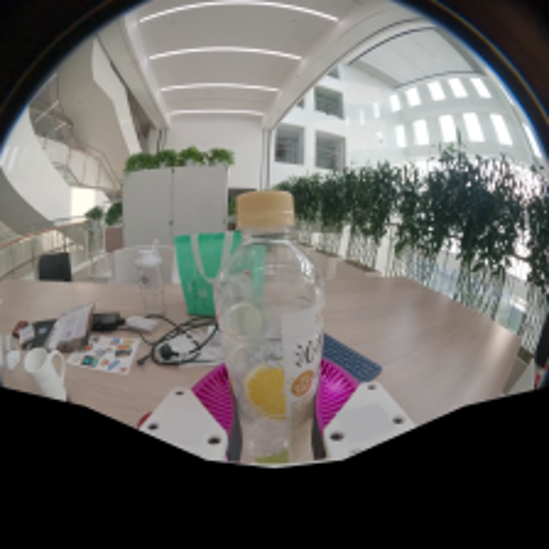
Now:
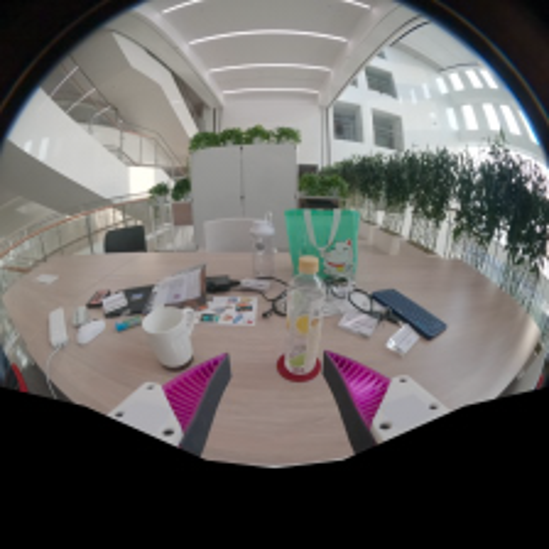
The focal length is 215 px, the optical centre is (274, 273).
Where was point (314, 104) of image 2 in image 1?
[258, 126]
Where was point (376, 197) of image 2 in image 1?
[312, 218]
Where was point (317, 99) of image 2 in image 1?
[261, 121]
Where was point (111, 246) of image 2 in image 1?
[43, 273]
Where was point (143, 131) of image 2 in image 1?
[90, 150]
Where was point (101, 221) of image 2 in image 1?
[48, 244]
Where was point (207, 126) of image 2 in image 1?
[150, 147]
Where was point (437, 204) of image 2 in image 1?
[376, 220]
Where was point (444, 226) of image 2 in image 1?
[385, 242]
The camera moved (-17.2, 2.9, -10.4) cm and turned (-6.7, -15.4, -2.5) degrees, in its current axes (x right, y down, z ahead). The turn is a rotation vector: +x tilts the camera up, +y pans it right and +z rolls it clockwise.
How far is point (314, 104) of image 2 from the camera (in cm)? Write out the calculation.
Match in image 1: (258, 126)
Lens distortion: too large to triangulate
Depth by eye: about 627.9 cm
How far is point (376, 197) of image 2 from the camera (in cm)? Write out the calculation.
Match in image 1: (312, 218)
Lens distortion: too large to triangulate
Depth by eye: about 385.3 cm
